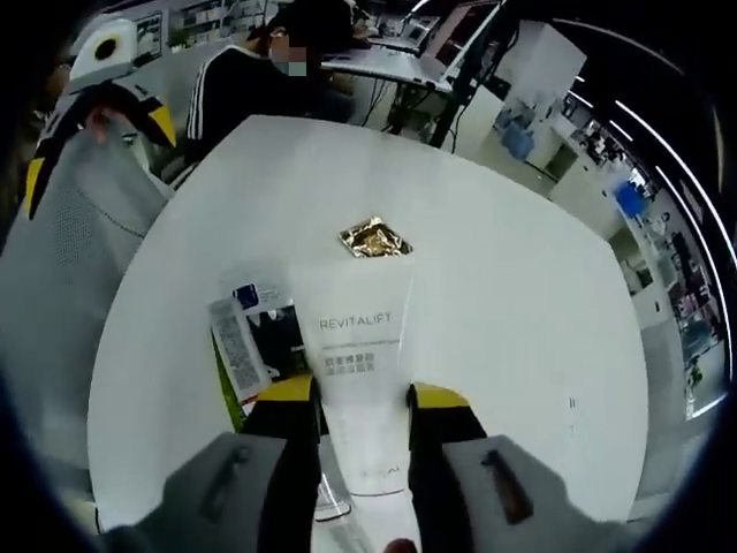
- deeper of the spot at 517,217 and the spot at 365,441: the spot at 517,217
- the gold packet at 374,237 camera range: 27.1 centimeters
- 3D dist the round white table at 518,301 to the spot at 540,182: 317.2 centimeters
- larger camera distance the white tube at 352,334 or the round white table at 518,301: the round white table
